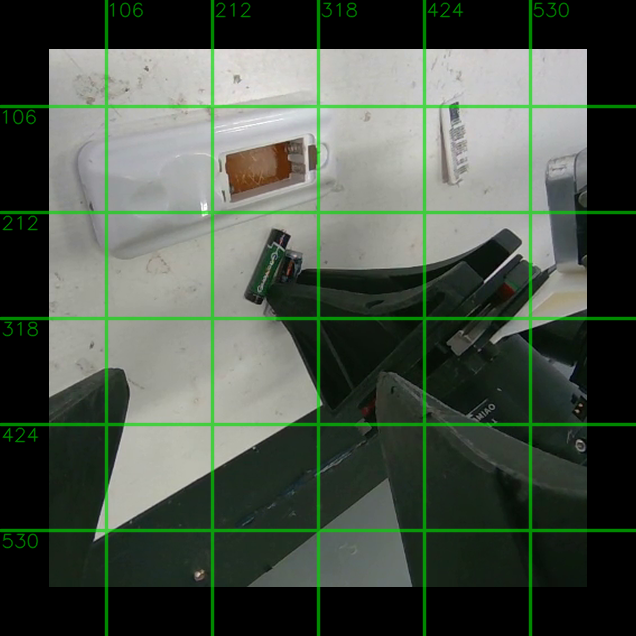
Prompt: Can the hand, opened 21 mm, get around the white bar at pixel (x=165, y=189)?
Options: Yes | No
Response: No

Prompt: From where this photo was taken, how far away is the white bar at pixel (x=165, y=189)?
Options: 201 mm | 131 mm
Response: 201 mm

